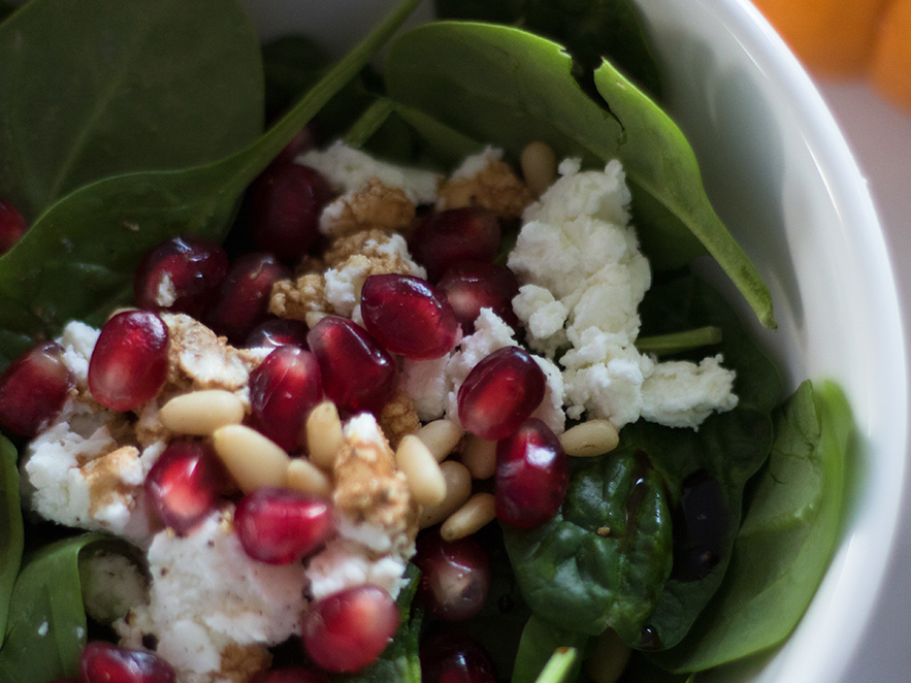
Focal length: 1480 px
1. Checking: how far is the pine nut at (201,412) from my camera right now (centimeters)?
14.9 centimeters
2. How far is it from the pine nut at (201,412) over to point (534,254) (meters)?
0.040 meters
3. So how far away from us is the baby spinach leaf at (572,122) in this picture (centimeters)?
16.1 centimeters
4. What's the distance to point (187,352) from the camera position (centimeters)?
15.4 centimeters
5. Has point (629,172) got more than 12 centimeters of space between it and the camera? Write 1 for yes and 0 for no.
1
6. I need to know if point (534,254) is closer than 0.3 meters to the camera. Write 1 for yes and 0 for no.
1
